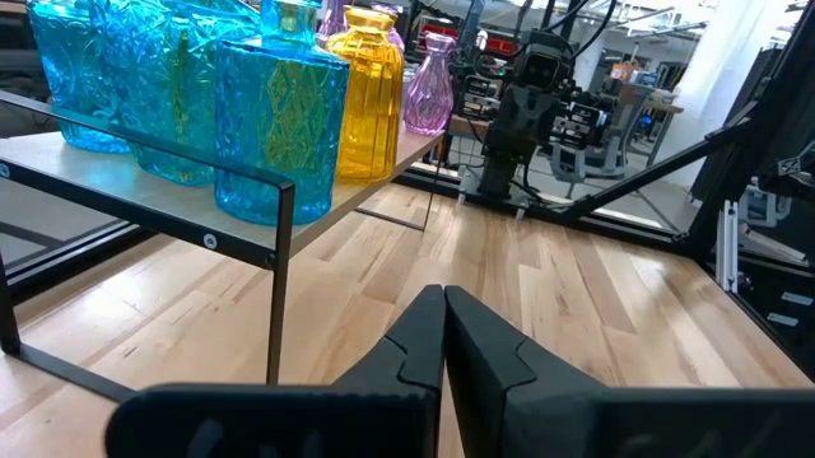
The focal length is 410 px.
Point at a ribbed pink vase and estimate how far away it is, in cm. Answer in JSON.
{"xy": [428, 103], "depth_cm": 47.4}
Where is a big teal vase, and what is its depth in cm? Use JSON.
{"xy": [282, 78], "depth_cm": 17.9}
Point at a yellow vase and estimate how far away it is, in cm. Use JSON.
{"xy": [361, 45], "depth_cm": 26.6}
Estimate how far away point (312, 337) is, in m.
0.353
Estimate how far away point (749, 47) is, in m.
3.931
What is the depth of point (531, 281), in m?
0.524
